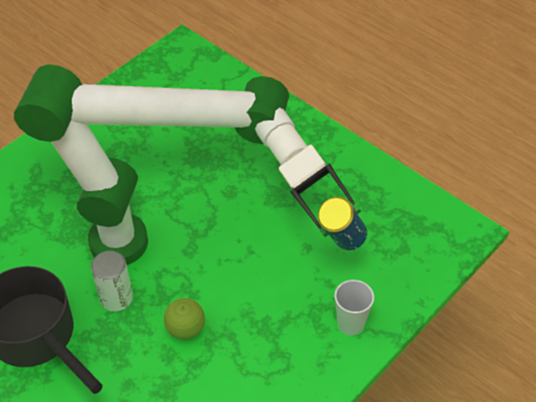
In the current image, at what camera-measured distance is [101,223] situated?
1795 mm

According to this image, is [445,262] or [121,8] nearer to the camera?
[445,262]

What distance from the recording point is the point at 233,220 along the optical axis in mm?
1969

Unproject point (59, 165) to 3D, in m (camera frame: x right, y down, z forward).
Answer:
(-0.466, -0.079, 2.067)

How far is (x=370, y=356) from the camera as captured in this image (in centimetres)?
176.6

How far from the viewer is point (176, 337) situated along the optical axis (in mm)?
1759

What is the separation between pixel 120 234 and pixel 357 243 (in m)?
0.48

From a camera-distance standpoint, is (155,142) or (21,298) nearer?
(21,298)

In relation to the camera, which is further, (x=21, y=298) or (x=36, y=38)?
(x=36, y=38)

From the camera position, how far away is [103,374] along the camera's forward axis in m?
1.74

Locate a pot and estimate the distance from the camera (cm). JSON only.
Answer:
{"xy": [34, 314], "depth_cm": 182.2}

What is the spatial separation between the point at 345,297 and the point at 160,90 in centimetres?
52.9

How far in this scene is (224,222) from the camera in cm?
196.6

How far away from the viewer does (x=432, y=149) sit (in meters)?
3.24

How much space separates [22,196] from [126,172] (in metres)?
0.35

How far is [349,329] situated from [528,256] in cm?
136.0

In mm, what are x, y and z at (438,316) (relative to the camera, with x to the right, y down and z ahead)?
(518, 353, 2815)

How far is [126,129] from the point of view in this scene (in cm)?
213.4
